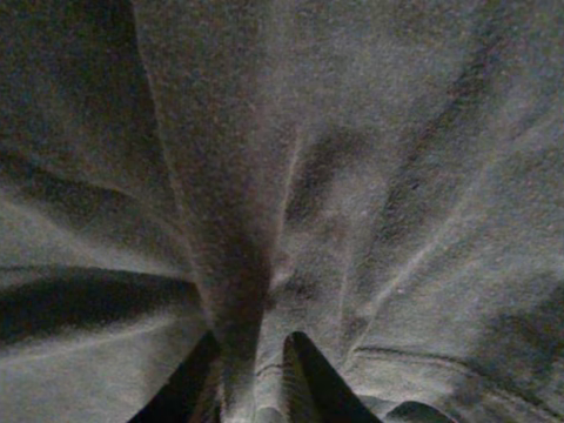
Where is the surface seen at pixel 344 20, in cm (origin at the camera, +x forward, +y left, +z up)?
(8.9, -1.4, 4.4)

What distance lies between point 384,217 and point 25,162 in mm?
102

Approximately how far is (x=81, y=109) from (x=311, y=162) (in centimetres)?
6.1

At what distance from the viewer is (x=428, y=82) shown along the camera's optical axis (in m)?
0.100

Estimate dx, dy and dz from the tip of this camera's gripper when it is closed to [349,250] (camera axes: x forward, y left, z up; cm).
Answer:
(2.4, -2.8, 2.3)

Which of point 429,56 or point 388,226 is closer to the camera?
point 429,56

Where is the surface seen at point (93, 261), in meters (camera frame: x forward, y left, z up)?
(0.112, 0.058, -0.015)

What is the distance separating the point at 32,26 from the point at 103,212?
1.92 inches

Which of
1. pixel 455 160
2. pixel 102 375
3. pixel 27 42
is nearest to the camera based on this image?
pixel 27 42

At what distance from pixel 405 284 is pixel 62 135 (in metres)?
0.113

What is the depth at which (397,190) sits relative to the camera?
0.370ft

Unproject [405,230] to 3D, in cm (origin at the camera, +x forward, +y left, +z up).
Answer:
(11.9, -3.7, -0.6)

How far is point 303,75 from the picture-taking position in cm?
9.3

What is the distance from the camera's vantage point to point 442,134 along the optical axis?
10.6 cm

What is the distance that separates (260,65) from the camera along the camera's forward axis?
9.0cm

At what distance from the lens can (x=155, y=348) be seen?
12.6 centimetres

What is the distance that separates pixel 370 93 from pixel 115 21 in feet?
0.212

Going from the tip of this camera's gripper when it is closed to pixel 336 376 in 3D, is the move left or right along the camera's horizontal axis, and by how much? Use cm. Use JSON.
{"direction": "right", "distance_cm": 1.7}

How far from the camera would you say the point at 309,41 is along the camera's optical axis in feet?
0.294

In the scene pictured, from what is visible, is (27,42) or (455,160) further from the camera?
(455,160)

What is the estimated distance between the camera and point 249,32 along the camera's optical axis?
0.281 ft

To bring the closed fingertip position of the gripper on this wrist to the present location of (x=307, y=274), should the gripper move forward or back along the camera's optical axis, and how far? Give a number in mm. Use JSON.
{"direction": "forward", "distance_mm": 25}

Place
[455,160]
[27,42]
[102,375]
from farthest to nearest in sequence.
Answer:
[102,375], [455,160], [27,42]

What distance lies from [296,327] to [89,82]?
94 mm

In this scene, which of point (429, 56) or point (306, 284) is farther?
point (306, 284)

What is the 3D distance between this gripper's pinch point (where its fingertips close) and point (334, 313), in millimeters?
42

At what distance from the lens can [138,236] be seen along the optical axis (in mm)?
109
